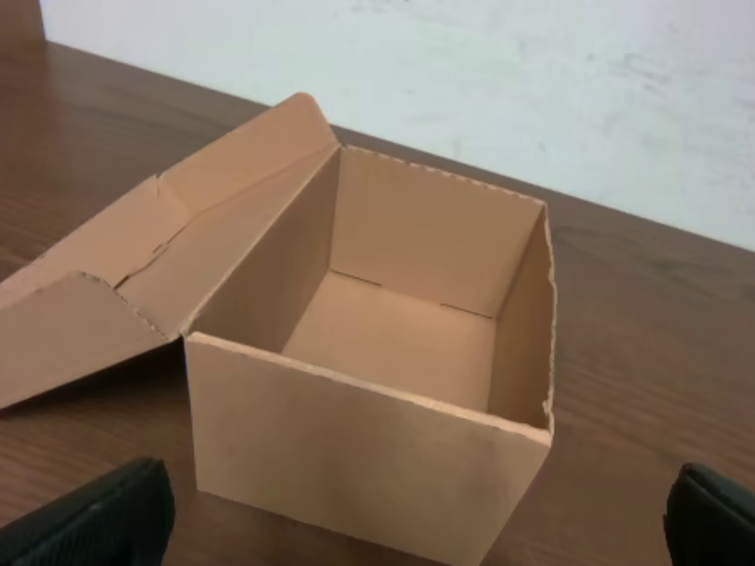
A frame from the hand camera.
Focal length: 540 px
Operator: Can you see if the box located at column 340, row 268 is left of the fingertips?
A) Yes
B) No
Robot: A)
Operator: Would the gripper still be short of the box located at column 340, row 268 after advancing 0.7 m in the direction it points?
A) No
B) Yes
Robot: A)
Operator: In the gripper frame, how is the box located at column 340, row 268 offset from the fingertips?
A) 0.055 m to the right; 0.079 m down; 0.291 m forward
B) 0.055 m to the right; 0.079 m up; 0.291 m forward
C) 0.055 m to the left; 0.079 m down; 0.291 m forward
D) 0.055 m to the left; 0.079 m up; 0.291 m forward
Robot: C)
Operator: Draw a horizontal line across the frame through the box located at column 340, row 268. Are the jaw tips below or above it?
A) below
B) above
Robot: A)
